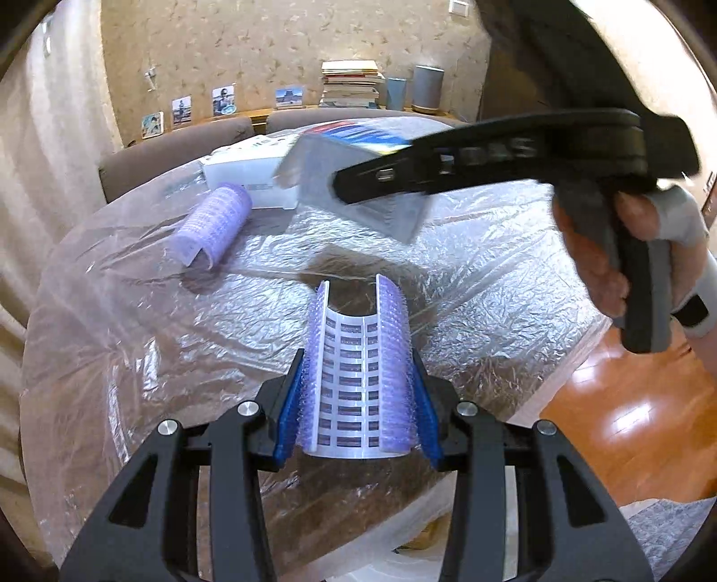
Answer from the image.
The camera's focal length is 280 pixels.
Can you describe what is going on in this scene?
A black gripper with blue pads holds a purple plastic roller over a table covered in clear plastic, while a hand on the right holds another black device. More items lie on the table, including a second purple roller. Behind it are a patterned wall, a stack of papers and some small photos.

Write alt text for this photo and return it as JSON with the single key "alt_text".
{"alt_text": "A black gripper holding a purple plastic roller above a table covered with clear plastic"}

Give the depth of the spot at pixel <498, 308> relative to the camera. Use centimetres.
From where the picture was taken, the spot at pixel <498, 308> is about 16.3 centimeters away.

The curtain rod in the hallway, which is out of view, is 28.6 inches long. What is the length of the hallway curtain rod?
28.6 inches

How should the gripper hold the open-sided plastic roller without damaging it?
Gently, by its sides, without squeezing hard.

